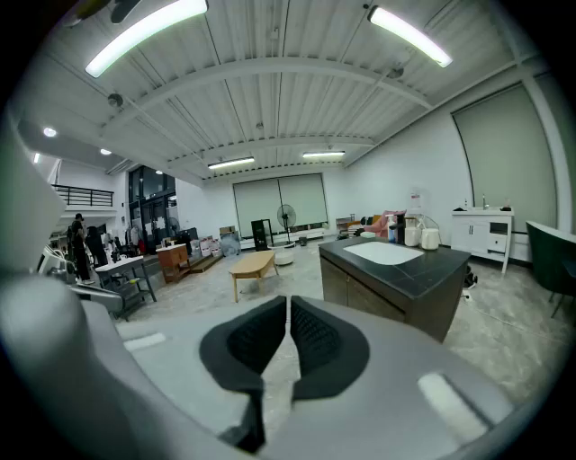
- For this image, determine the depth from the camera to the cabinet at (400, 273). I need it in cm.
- 39.1 cm
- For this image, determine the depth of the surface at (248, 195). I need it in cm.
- 480.1 cm
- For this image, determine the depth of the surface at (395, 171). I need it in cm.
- 279.2 cm
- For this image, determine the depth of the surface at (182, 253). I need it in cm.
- 260.3 cm
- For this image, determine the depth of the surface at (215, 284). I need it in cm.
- 219.4 cm
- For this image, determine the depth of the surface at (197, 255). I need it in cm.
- 372.8 cm
